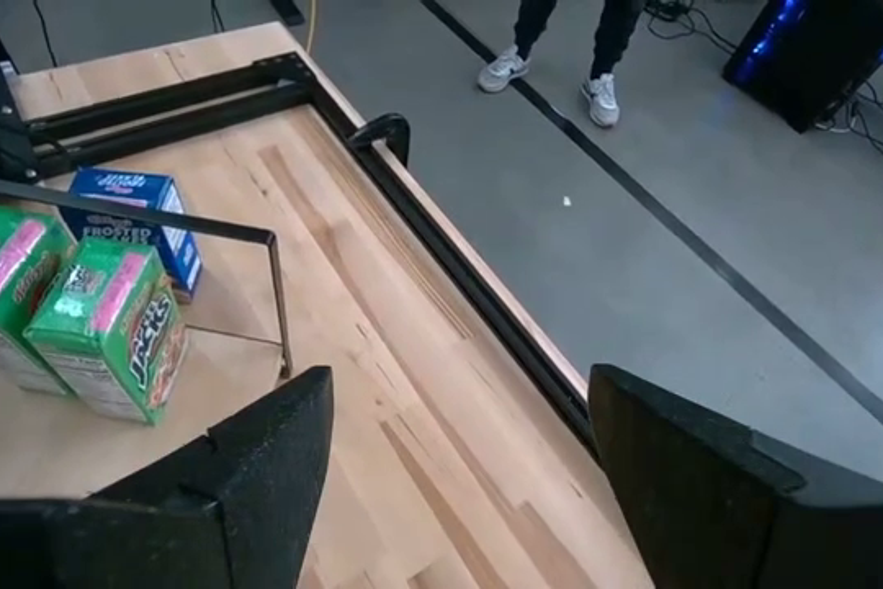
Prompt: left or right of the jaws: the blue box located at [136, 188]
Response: left

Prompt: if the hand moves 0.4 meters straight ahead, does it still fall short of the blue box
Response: nope

